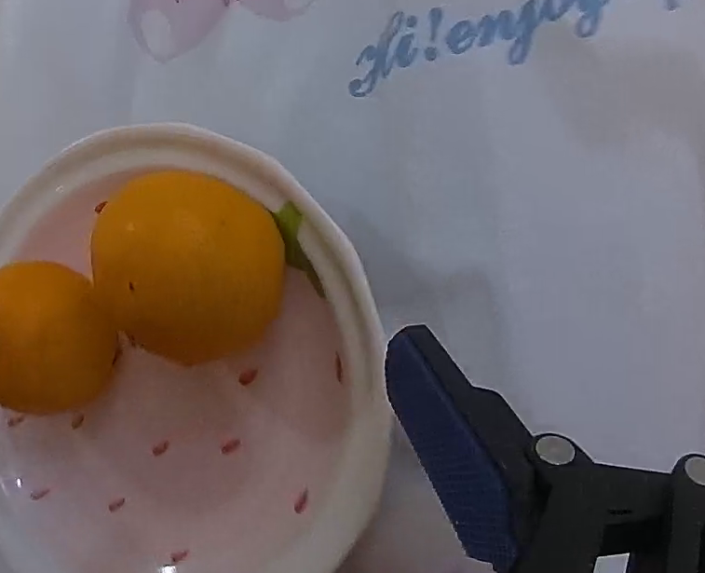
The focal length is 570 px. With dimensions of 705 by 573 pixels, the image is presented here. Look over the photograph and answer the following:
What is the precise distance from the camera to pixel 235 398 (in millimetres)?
203

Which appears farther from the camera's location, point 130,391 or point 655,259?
point 130,391

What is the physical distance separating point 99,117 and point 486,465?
211 millimetres

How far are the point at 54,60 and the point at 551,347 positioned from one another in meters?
0.242

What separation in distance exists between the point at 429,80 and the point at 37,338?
157 millimetres

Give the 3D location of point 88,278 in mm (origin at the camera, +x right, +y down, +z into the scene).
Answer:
(-108, -1, 219)

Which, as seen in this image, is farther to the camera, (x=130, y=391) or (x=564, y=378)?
(x=130, y=391)

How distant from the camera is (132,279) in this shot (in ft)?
0.502

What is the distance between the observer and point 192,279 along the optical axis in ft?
0.504

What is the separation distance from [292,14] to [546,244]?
12.2 centimetres

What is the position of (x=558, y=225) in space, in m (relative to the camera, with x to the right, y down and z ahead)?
(0.061, -0.015, 0.161)

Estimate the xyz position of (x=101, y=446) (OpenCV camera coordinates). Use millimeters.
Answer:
(-100, 71, 218)

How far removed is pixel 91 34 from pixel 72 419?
175 millimetres

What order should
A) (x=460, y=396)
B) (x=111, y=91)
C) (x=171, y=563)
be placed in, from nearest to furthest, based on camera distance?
1. (x=460, y=396)
2. (x=171, y=563)
3. (x=111, y=91)

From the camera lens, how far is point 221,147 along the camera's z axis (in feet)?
0.593

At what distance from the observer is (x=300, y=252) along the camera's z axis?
18.2cm

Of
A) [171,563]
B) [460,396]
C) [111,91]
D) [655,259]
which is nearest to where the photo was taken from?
[460,396]

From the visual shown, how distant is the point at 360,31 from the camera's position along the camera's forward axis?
0.183 meters

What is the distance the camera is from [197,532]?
0.200m

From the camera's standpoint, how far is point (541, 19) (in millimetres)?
162

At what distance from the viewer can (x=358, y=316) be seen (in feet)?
0.555

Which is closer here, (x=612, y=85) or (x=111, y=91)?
(x=612, y=85)

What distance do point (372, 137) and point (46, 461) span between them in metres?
0.192
